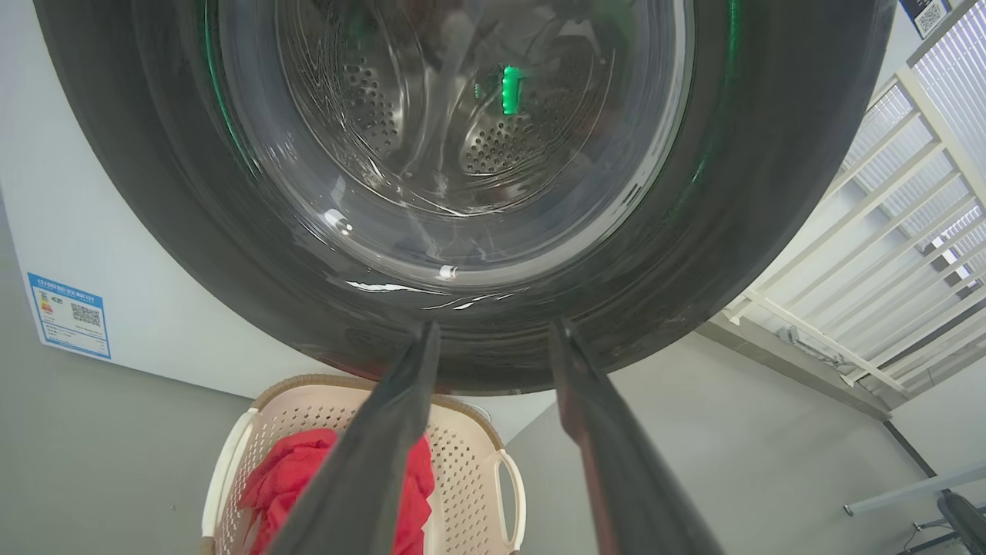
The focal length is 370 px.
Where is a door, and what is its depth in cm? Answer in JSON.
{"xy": [694, 254], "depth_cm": 28.5}
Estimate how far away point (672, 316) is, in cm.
29.8
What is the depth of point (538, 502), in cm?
55.5
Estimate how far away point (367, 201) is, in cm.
33.0
